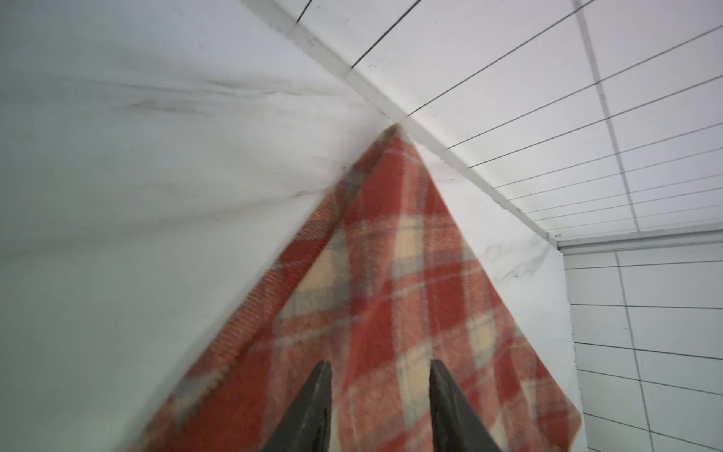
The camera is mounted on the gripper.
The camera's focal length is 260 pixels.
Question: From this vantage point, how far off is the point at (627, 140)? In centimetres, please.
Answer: 26.7cm

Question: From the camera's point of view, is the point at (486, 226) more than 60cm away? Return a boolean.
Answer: False

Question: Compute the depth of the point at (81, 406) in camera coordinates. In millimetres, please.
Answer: 83mm

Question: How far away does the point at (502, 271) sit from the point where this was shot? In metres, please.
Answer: 0.328m

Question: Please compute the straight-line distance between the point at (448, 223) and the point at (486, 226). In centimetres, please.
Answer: 12.2cm

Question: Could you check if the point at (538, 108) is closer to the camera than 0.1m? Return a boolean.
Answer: False

